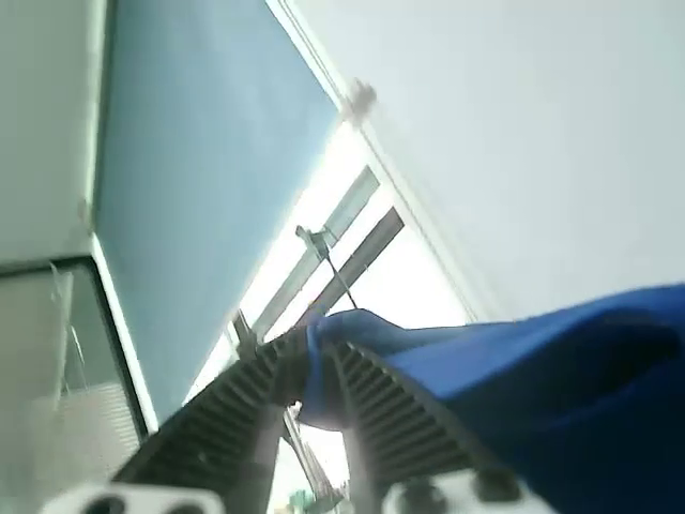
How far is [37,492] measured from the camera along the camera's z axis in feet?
7.194

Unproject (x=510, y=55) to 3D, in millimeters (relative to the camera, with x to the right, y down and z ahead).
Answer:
(207, -247, 591)

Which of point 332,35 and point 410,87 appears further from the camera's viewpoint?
point 332,35

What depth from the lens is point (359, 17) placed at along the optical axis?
2.537 feet

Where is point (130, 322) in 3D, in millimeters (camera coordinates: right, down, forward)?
(-1056, 327, 2429)

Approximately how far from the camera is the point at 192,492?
0.075 metres

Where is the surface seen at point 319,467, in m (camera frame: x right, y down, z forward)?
(-0.061, 0.613, 1.415)

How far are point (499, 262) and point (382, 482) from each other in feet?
1.941

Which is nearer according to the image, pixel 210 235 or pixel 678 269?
pixel 678 269

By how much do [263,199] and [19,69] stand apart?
123.9 centimetres

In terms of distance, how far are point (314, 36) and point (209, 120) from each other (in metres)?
0.652

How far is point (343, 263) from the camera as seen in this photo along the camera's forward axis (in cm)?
126.6

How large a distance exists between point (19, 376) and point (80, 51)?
5.221ft

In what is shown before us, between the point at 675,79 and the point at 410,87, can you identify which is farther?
the point at 410,87

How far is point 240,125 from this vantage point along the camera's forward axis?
1.298m

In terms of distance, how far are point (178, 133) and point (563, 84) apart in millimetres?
1326

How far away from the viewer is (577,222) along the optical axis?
21.84 inches

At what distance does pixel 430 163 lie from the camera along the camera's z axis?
2.310ft

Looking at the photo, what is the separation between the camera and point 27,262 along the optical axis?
265.3 centimetres

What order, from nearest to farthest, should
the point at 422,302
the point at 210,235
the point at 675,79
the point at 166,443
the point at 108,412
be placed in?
the point at 166,443 < the point at 675,79 < the point at 422,302 < the point at 210,235 < the point at 108,412

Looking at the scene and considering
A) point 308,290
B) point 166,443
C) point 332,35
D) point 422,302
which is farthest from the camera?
point 308,290

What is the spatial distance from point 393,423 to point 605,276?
1.724 feet

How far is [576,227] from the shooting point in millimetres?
556
